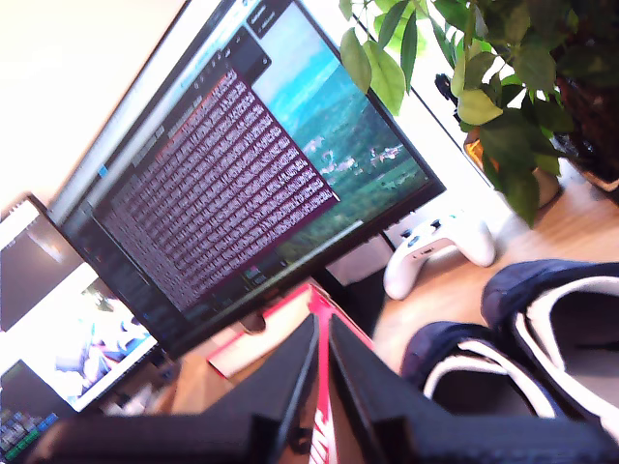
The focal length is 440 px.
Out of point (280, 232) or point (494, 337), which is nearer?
point (494, 337)

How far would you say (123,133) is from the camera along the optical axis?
1.914 feet

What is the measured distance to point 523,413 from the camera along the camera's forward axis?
0.26 meters

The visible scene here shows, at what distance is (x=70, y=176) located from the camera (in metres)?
0.66

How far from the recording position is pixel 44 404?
804 millimetres

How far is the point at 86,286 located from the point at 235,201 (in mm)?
427

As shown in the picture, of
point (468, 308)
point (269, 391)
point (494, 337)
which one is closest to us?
point (269, 391)

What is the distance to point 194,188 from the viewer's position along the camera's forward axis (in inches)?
22.75

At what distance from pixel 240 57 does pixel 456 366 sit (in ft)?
1.24

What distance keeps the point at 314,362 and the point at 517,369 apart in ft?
0.60

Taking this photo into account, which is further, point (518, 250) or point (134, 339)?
point (134, 339)

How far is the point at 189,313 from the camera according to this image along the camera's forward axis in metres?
0.69

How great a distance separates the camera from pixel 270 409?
0.08m

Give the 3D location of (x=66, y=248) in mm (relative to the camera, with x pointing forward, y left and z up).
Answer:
(802, 451, -31)

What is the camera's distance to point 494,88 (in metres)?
0.42

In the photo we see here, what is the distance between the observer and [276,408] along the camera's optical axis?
0.260ft

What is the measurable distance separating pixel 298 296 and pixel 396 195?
0.16 m

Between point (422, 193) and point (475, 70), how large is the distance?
0.428 feet

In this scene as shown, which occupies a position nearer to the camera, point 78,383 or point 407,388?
point 407,388

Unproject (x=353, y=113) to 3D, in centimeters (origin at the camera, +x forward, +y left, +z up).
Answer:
(45.6, -4.0, 12.3)

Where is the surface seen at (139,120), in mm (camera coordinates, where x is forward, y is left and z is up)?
(563, 223, 143)

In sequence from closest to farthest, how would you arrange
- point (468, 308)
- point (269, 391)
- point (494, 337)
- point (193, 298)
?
point (269, 391) → point (494, 337) → point (468, 308) → point (193, 298)

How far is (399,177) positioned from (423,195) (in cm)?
3.3
